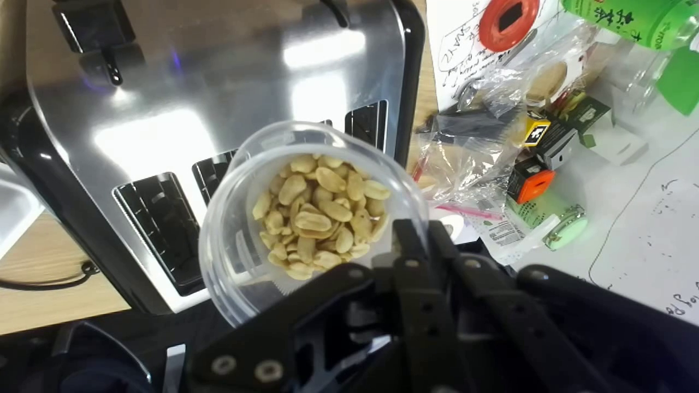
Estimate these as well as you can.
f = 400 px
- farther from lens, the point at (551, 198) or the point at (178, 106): the point at (551, 198)
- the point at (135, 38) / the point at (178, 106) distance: 4 centimeters
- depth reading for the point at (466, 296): 12 centimeters
